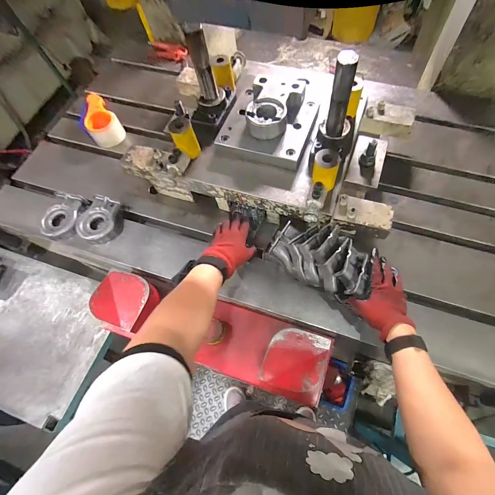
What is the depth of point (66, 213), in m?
0.661
